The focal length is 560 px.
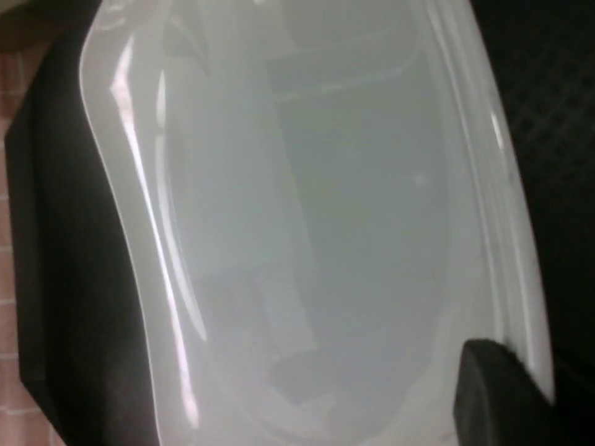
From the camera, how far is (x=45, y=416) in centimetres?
41.8

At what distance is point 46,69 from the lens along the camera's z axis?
409mm

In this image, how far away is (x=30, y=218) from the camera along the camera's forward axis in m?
0.398

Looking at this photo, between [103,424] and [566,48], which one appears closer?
[566,48]

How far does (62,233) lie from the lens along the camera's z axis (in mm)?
406

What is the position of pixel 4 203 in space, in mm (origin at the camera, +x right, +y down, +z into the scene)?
(-227, -15, 440)

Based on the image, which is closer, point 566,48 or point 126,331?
point 566,48

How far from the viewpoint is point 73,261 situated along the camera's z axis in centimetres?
40.8

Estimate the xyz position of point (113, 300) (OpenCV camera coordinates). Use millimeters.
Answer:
(-129, 54, 396)

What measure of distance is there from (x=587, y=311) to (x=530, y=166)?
0.247 ft

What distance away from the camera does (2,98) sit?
442 mm

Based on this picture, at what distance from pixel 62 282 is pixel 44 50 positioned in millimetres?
173

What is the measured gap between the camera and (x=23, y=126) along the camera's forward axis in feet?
1.330

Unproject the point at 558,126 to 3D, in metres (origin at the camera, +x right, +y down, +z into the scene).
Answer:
(0.128, -0.048, 0.278)

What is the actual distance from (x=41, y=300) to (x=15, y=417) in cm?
11.2

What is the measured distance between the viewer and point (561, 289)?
0.901 feet

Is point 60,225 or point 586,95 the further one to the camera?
point 60,225

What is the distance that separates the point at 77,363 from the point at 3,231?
125 millimetres

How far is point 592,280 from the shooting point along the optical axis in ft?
0.881

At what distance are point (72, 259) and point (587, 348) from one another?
0.333 m
